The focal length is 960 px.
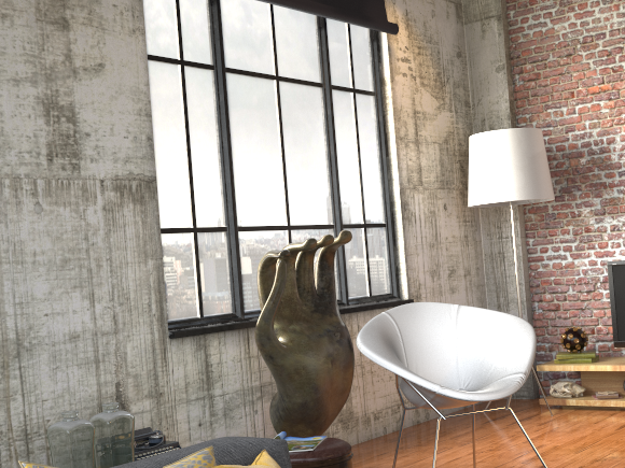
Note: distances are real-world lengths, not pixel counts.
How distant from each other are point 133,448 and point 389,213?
11.5ft

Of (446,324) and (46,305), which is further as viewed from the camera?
(446,324)

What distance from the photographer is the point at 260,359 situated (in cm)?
609

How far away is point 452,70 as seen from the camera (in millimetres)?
8284

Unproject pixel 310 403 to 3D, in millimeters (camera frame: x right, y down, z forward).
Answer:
(-9, 980, 5483)

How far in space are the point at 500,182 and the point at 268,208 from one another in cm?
201

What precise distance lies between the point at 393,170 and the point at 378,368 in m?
1.57

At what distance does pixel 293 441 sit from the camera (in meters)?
4.41

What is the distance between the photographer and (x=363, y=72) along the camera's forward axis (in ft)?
24.4

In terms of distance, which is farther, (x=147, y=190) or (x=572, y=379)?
(x=572, y=379)

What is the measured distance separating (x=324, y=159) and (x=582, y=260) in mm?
2526

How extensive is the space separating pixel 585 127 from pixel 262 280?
363 cm

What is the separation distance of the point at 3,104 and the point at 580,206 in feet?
16.2

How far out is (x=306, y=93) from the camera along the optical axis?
270 inches

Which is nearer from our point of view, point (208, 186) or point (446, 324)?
point (446, 324)

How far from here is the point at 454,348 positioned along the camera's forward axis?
5424 mm

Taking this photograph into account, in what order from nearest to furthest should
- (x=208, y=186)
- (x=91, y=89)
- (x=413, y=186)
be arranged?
(x=91, y=89) < (x=208, y=186) < (x=413, y=186)

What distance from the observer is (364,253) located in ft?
23.7

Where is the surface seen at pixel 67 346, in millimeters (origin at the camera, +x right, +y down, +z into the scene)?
(-1267, 586, 4963)

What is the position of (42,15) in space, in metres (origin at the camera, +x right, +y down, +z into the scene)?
(-1.40, -1.14, 5.03)

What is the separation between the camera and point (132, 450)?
4.53 m

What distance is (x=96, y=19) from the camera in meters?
5.30

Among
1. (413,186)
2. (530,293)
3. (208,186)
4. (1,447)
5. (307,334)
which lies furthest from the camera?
(530,293)
